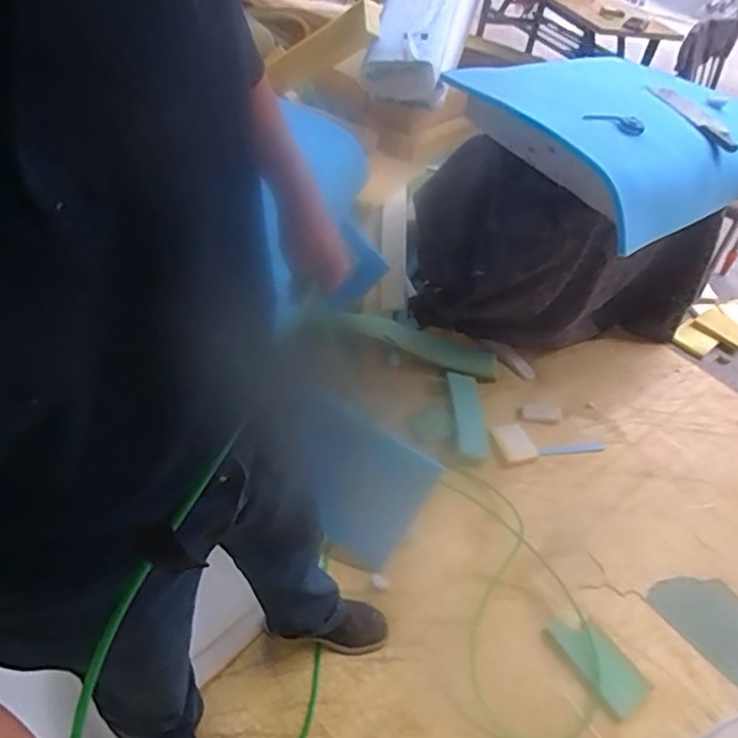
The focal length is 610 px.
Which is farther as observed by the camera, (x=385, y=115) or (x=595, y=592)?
(x=385, y=115)

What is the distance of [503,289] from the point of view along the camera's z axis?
1.639 m

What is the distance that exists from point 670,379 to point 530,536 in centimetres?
88.9

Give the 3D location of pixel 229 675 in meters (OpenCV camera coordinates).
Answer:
(-0.278, 0.610, 1.206)

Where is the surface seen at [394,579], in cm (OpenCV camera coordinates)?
(6.1, 49.6, 142.8)

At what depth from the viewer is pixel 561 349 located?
201.5 cm

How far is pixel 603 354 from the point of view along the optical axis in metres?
2.054

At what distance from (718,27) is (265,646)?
2395 mm

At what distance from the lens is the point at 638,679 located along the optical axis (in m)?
1.281

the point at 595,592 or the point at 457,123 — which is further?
the point at 457,123

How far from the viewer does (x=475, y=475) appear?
5.286ft

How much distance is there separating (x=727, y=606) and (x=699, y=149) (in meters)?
1.138

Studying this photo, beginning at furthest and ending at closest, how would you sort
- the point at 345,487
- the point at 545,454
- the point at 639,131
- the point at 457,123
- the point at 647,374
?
1. the point at 457,123
2. the point at 647,374
3. the point at 545,454
4. the point at 639,131
5. the point at 345,487

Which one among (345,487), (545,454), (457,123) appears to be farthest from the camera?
(457,123)

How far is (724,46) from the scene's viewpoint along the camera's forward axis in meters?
2.097

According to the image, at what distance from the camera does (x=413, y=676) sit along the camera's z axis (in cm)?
128.2

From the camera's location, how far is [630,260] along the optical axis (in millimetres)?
1788

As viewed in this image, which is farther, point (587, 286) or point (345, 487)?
point (587, 286)

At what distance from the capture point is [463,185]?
1.785 metres

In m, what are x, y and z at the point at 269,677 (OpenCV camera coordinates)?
(-0.201, 0.627, 1.232)

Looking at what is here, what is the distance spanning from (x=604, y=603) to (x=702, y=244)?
1.257 metres

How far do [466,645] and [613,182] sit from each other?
107.9cm

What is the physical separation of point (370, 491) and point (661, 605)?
0.740m
